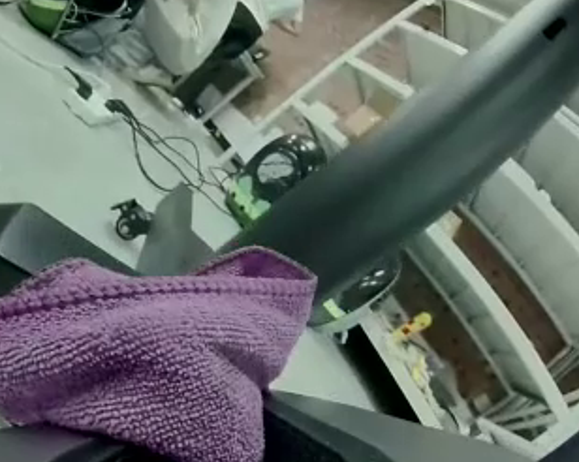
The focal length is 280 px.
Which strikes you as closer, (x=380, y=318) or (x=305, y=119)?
(x=380, y=318)

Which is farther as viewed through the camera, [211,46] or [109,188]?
[211,46]

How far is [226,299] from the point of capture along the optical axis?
81 millimetres

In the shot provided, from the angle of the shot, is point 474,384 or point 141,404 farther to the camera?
point 474,384

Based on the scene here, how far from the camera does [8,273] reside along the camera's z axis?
0.212 ft

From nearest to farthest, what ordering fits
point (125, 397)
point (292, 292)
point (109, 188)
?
point (125, 397) < point (292, 292) < point (109, 188)

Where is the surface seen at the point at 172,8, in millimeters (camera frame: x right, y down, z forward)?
(-455, -963, 976)

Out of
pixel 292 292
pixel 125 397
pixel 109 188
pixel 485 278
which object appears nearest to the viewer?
pixel 125 397

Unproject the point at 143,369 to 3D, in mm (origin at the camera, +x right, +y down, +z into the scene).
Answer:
(-36, 35, 61)

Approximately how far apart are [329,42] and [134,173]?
2784 mm

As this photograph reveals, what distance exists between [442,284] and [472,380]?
1.807 feet

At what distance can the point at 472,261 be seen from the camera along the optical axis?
1.572m

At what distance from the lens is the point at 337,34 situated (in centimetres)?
258.1

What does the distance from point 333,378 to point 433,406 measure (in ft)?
1.679

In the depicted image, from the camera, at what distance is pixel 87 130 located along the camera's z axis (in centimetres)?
47.5

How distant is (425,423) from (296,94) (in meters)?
1.687

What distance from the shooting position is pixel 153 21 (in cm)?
101.8

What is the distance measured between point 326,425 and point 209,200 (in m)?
0.905

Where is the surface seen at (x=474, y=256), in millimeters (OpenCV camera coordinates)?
(1089, 135, 1575)

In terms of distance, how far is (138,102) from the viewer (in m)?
1.005

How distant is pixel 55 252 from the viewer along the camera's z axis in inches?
3.29

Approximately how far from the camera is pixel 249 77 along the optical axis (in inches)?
100.97
